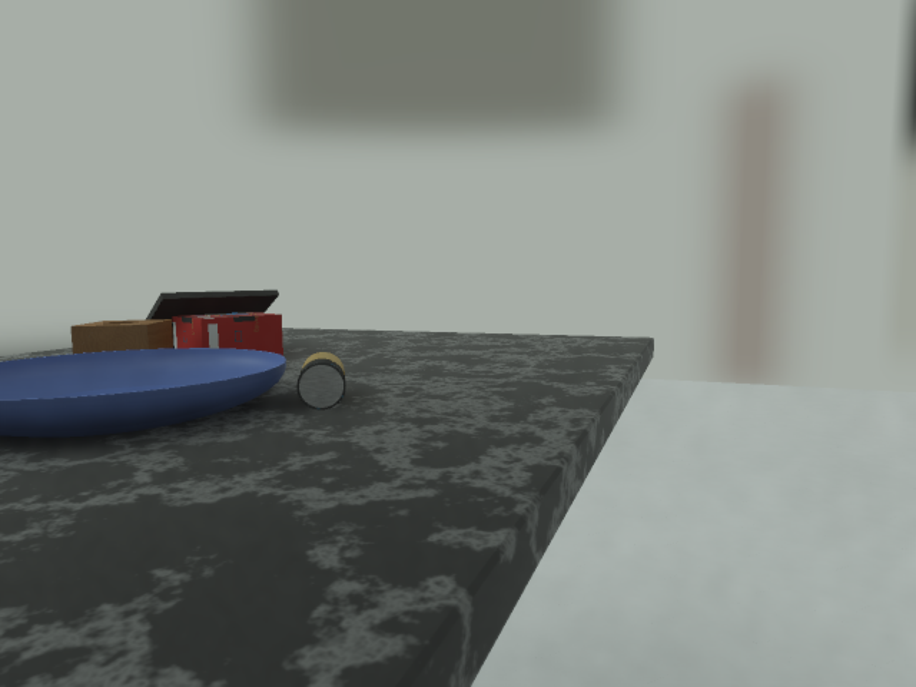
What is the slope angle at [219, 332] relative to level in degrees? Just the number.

90

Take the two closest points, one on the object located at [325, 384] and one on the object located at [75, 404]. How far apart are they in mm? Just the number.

11

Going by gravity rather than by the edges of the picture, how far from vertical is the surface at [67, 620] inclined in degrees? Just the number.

90

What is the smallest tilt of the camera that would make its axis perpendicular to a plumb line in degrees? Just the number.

6

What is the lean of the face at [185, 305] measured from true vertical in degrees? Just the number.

58

